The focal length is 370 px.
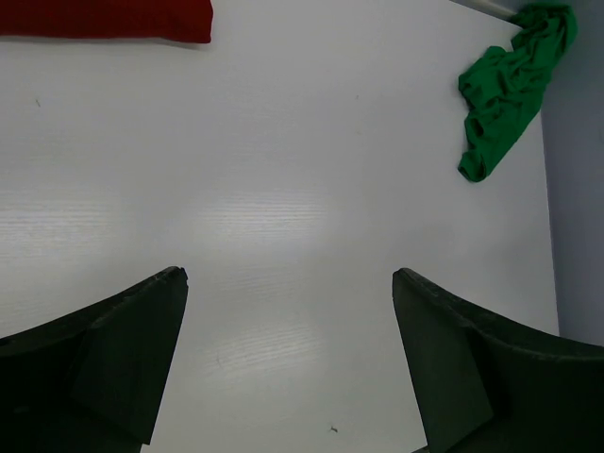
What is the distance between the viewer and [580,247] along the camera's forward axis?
0.720 m

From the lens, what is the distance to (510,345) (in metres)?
0.069

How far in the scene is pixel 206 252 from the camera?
0.397 meters

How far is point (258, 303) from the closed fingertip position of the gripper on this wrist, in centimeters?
28.4

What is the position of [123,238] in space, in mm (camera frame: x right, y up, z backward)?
(-177, -6, -359)

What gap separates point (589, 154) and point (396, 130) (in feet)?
1.465

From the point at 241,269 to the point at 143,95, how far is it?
207mm

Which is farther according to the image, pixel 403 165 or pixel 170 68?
pixel 403 165

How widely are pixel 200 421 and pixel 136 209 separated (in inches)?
9.05

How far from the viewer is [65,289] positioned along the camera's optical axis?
334mm

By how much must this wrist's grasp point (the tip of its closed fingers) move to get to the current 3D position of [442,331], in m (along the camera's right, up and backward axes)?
(0.042, -0.010, 0.052)

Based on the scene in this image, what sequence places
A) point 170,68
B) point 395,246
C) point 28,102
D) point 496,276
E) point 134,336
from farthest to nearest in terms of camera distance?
1. point 496,276
2. point 395,246
3. point 170,68
4. point 28,102
5. point 134,336

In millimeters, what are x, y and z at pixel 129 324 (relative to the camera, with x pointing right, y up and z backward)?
(-48, -25, -101)

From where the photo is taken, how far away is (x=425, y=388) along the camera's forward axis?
11.2cm

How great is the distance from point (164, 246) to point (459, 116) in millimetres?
504

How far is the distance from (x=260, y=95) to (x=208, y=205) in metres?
0.146

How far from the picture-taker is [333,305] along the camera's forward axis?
1.545 ft

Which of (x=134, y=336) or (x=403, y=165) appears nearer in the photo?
(x=134, y=336)

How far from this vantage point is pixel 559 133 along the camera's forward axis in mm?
750

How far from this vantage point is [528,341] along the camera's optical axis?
0.073m

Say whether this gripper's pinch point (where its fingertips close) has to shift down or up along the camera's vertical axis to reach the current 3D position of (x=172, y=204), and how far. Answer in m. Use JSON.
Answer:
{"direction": "up", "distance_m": 0.045}

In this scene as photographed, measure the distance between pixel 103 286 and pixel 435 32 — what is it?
60.0 centimetres

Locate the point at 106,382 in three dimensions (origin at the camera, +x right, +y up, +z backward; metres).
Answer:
(-0.048, -0.037, -0.089)

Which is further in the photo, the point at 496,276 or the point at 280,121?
the point at 496,276

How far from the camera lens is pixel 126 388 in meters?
0.099

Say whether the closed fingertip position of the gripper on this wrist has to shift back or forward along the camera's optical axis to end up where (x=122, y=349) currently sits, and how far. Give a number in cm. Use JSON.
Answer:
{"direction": "back", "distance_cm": 5.3}

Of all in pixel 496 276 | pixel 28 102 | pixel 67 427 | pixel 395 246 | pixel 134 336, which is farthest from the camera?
pixel 496 276
